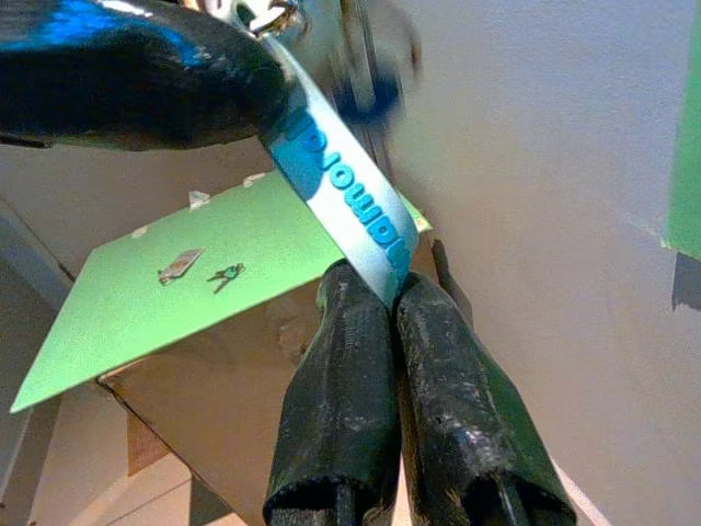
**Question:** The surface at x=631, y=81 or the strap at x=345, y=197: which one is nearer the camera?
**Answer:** The strap at x=345, y=197

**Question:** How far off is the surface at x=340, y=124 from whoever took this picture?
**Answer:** ~8.6 cm

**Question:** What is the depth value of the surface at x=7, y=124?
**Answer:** ~7.1 cm

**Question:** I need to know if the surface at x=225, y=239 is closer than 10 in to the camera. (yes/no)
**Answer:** No

